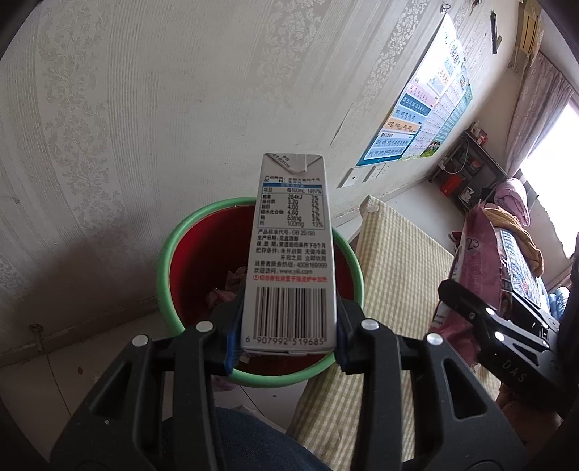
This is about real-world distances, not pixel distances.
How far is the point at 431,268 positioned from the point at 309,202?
1.402ft

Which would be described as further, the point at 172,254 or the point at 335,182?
the point at 335,182

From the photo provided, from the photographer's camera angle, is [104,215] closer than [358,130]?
Yes

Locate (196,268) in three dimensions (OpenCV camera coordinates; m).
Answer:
(-0.145, 0.066, 0.328)

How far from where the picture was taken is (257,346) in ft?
0.254

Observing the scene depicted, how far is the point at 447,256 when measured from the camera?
456 millimetres

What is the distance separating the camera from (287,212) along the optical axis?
10.6 cm

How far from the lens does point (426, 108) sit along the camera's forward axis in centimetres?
64.3

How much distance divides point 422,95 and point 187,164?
73.1 cm

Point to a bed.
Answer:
[521, 203]

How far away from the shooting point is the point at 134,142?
21.0cm

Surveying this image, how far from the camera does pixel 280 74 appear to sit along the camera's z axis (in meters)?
0.261

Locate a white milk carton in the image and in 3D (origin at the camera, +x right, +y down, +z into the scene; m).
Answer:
(290,254), at (0.001, 0.012, 0.097)

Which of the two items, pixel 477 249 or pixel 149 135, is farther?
pixel 149 135

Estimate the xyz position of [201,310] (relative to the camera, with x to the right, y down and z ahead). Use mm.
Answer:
(-158, 151, 362)

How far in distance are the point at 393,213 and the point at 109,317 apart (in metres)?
0.778

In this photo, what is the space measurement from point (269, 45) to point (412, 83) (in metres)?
0.480

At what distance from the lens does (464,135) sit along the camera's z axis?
5.473ft

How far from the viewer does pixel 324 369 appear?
7.69 inches
